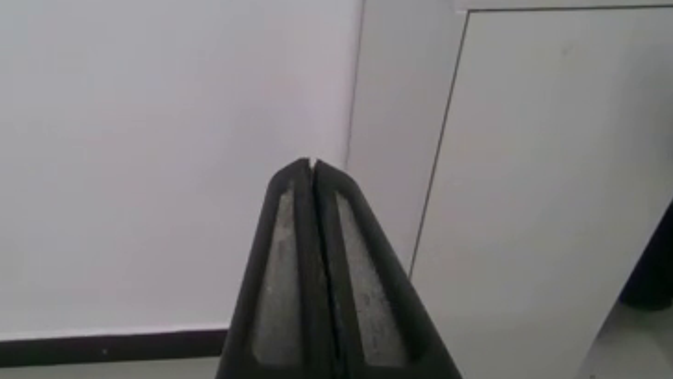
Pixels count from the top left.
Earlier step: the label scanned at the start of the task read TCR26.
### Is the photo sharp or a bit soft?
The photo is a bit soft and grainy, without crisp detail.

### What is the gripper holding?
Nothing visible

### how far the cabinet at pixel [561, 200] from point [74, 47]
Approximately 60.7 cm

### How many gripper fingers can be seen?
Two gripper fingers can be seen.

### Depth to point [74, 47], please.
Approximately 75.0 cm

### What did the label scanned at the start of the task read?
The label read TCR26.

